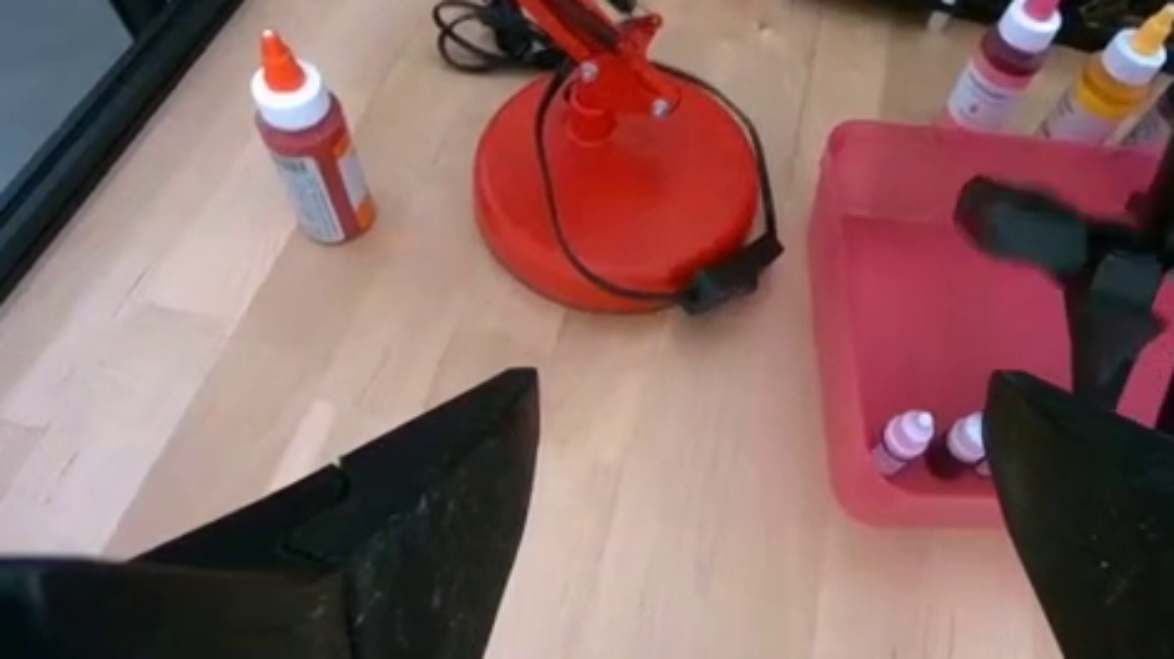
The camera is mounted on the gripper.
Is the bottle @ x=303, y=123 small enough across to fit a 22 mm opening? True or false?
False
